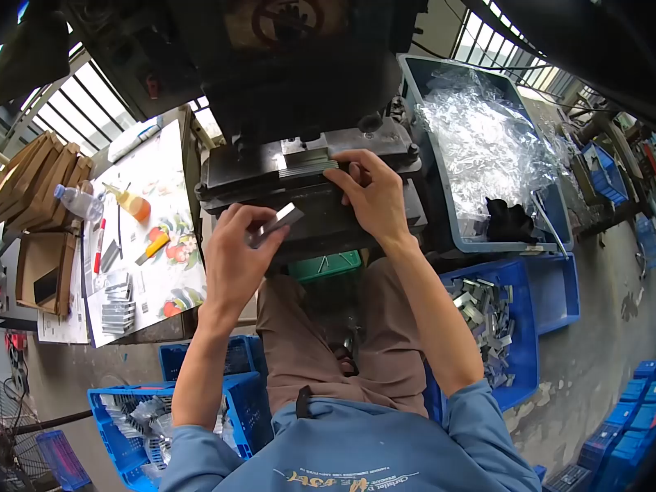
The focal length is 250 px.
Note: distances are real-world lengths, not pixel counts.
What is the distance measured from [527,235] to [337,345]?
0.78 metres

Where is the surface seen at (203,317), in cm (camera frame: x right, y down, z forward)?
(-14.3, 8.1, 25.6)

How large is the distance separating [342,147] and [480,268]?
2.551 ft

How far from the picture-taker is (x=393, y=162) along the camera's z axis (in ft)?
1.18

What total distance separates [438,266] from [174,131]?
100.4 centimetres

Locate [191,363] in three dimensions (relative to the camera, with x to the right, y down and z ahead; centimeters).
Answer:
(-16.7, 14.3, 25.2)

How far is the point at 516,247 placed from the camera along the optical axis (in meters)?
0.42

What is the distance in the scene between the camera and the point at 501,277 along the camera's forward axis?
33.43 inches

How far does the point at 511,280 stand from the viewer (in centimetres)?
81.8

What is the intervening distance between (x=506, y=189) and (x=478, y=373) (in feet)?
1.34

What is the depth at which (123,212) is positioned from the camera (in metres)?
0.44

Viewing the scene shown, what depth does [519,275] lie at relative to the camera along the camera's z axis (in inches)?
30.54

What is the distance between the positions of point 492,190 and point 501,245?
133 mm

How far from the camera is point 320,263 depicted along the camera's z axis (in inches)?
42.30

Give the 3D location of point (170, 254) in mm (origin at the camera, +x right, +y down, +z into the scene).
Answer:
(-297, 11, 411)

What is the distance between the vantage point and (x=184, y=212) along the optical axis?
431 mm

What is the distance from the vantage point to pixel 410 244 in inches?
12.04
